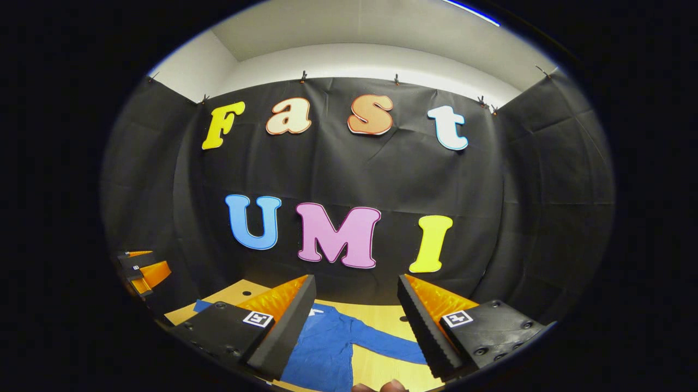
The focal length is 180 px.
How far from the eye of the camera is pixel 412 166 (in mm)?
640

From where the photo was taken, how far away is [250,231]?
697mm

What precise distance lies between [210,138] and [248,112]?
10.44 inches

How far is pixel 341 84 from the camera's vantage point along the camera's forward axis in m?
0.649

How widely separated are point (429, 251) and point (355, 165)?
0.499 metres

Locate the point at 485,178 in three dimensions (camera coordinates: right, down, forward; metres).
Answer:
(0.630, -0.117, 0.626)

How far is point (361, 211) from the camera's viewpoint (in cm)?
64.7

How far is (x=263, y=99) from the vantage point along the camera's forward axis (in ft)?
2.173

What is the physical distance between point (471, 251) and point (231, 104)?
1494 millimetres

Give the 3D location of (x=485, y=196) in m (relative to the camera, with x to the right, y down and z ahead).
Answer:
(0.621, -0.022, 0.628)

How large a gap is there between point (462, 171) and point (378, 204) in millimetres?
410

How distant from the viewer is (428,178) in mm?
638

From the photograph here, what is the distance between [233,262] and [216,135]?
0.775 meters

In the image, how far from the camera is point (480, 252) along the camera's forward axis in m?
0.636

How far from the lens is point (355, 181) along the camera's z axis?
2.120 feet

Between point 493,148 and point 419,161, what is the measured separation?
0.467m

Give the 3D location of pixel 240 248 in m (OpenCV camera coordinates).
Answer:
(-0.541, 0.270, 0.710)

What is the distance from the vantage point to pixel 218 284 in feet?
2.277
